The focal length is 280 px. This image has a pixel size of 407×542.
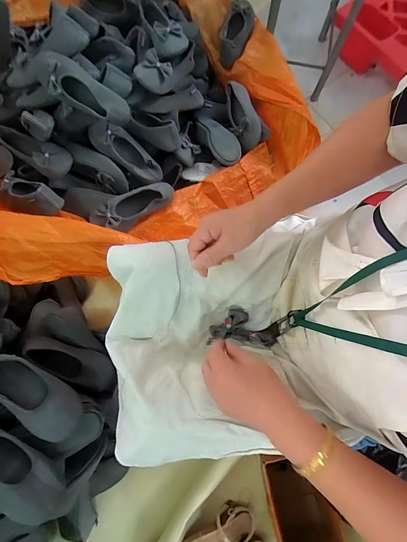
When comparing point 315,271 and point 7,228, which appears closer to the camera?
point 315,271

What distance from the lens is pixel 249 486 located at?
0.769 meters

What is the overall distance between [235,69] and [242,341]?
3.078ft

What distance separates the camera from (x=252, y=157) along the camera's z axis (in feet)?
2.953

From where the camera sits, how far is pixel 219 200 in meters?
0.890

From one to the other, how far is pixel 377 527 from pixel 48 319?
75.9cm

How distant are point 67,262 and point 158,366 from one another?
0.386 m

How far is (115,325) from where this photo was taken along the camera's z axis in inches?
19.04

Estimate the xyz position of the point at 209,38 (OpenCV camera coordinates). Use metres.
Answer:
(0.023, -0.835, 1.014)

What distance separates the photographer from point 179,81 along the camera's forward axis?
855 millimetres

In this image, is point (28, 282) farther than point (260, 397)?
Yes

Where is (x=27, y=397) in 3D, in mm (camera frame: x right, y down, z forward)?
(-372, 268, 595)

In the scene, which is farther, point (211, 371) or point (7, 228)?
point (7, 228)

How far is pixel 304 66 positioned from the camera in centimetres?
99.6

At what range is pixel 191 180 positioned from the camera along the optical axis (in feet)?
3.049

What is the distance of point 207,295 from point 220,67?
94.4cm

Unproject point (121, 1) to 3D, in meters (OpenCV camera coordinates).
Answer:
(-0.270, -0.887, 0.929)

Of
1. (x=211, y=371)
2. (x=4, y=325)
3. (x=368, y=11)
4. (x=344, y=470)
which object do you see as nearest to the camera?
(x=344, y=470)

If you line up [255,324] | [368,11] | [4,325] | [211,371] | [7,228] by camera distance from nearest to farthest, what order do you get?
[211,371]
[255,324]
[7,228]
[4,325]
[368,11]

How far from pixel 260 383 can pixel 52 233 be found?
0.561m

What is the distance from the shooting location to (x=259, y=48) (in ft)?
3.082

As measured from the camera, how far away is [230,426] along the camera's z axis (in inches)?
15.31

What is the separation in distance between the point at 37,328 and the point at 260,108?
101.1 centimetres
